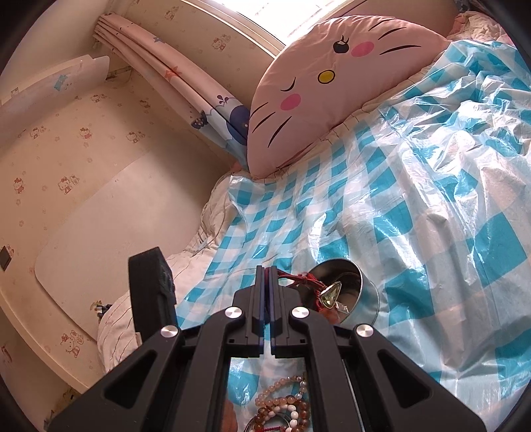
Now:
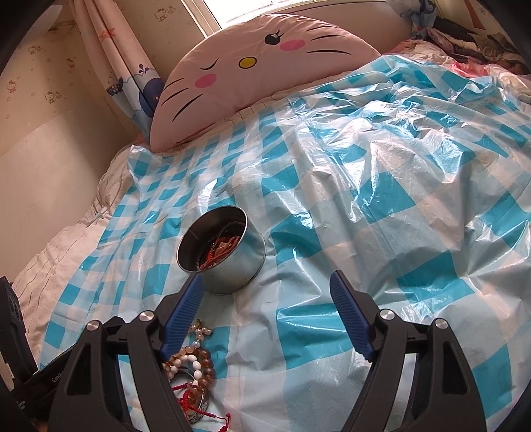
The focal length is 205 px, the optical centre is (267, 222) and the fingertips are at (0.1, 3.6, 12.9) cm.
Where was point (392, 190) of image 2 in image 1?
[506, 239]
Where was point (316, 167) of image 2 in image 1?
[430, 209]
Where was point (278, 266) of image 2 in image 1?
[390, 327]
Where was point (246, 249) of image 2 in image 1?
[359, 305]
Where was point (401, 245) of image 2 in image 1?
[508, 313]
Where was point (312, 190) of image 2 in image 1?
[428, 240]
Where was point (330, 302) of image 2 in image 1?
[433, 371]
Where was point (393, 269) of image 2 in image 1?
[495, 339]
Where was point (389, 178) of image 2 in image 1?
[503, 222]
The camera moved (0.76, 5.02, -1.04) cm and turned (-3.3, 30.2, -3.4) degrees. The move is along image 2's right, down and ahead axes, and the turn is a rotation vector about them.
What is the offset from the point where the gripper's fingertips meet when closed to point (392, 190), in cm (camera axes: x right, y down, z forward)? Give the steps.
Match in image 1: (506, 239)
Lens distortion: too large to triangulate
Depth ≈ 17.9 cm
Right of the camera ≈ 12.8 cm
Down from the camera ≈ -3.3 cm
Offset = (right, down, depth) - fingertips = (12.8, -3.3, 17.9) - (0.1, 3.6, 12.9) = (12.7, -6.9, 5.0) cm
Would closing now pinch that exact spot? no
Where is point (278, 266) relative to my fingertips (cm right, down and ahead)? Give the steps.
Match in image 1: (390, 327)
Lens distortion: too large to triangulate
Depth ≈ 20.6 cm
Right of the camera = (x - centre x) * depth / focal length = (278 - 267) * 20.6 / 205 = 1.1 cm
Down from the camera = (y - centre y) * depth / focal length = (266 - 222) * 20.6 / 205 = 4.4 cm
Offset = (right, down, depth) - fingertips = (1.1, 4.4, 20.6) - (0.1, 3.6, 12.9) = (1.0, 0.8, 7.7) cm
Would closing now pinch that exact spot? no
